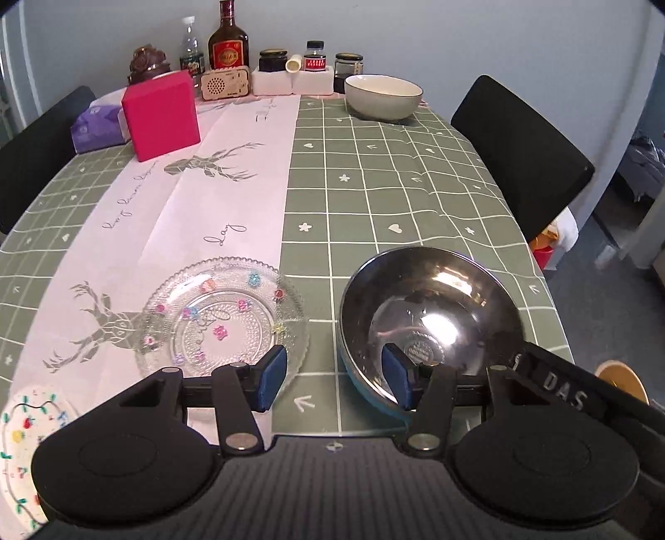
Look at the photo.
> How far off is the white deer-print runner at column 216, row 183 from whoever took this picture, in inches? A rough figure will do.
Its depth is about 15 in.
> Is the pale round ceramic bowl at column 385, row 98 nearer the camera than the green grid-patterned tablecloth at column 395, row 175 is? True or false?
False
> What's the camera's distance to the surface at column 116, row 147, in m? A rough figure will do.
Close to 0.47 m.
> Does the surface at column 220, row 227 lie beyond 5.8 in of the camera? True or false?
True
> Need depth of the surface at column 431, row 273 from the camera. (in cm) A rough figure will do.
It's about 24 cm away.
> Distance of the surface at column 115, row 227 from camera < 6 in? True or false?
False
